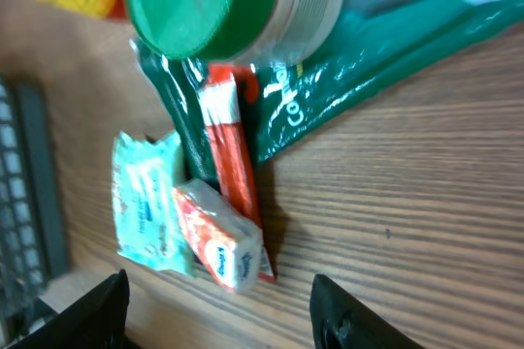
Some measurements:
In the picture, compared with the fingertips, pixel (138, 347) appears lower.
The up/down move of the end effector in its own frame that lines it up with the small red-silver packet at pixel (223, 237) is 0.044 meters down.
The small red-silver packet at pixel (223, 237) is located 0.099 meters from the end effector's fingertips.
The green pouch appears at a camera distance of 0.144 meters.
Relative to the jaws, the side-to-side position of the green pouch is 0.073 meters right.
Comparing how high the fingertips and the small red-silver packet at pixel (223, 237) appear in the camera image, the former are lower.
